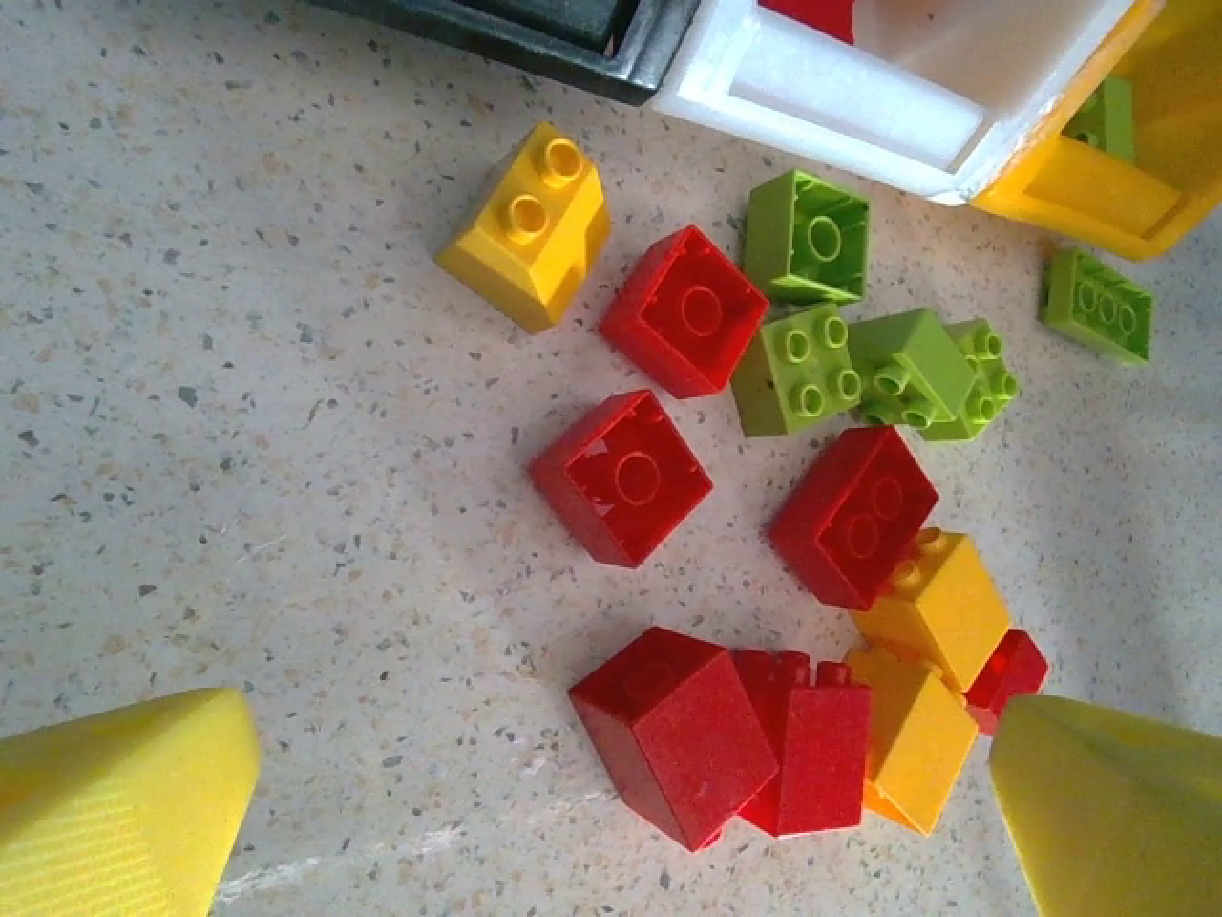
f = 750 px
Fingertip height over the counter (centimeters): 9.5
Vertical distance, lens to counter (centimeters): 17.5
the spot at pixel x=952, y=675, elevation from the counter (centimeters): 3.0
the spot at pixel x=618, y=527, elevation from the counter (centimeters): 2.2
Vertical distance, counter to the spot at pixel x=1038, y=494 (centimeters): 0.0
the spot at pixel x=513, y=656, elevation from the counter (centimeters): 0.0
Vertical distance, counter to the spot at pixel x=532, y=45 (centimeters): 3.1
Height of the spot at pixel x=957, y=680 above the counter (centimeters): 3.1
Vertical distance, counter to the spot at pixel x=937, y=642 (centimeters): 3.1
